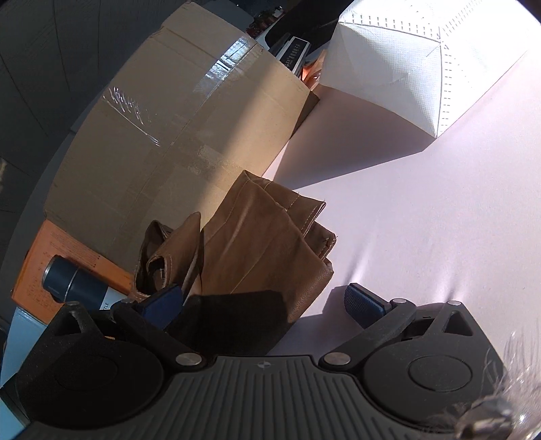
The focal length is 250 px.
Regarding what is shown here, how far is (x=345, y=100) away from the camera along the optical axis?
30.0cm

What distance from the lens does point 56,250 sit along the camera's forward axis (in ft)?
1.096

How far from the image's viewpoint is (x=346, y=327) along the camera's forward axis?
0.134 m

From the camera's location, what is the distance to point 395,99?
0.146 meters

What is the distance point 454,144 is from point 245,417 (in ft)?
0.605

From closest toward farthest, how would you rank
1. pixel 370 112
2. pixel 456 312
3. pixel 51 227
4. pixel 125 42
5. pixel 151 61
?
pixel 456 312, pixel 370 112, pixel 151 61, pixel 51 227, pixel 125 42

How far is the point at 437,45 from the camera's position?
9.8cm

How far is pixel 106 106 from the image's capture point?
286 millimetres

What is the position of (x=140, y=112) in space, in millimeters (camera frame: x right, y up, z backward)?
(-174, 162, -306)

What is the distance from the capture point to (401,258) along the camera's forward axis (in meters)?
0.133

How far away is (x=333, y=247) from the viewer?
18.8 centimetres

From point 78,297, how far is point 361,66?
44.3cm

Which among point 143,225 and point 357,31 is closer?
point 357,31

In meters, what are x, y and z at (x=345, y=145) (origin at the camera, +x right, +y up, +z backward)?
(0.088, 0.085, -0.249)

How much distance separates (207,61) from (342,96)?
0.204m

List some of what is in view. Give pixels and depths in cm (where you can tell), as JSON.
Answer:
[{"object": "tabletop", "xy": [423, 220], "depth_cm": 13.1}, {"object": "cardboard box", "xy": [176, 129], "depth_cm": 33.0}, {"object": "garment", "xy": [264, 247]}, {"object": "white box", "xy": [389, 68], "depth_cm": 12.2}]

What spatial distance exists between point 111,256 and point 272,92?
0.360 metres

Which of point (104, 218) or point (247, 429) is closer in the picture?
point (247, 429)
